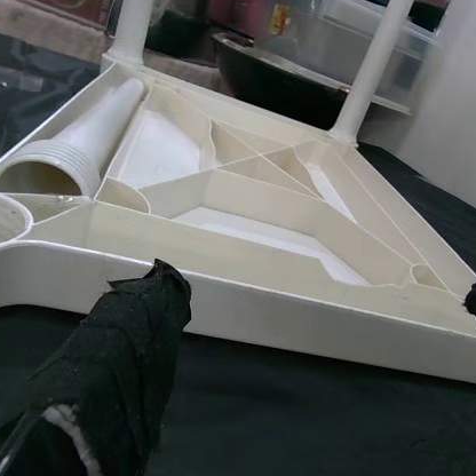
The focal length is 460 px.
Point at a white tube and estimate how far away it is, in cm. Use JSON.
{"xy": [133, 25], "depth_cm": 48.0}
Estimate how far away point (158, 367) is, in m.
0.081
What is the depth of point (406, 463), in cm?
18.2
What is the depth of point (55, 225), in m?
0.175
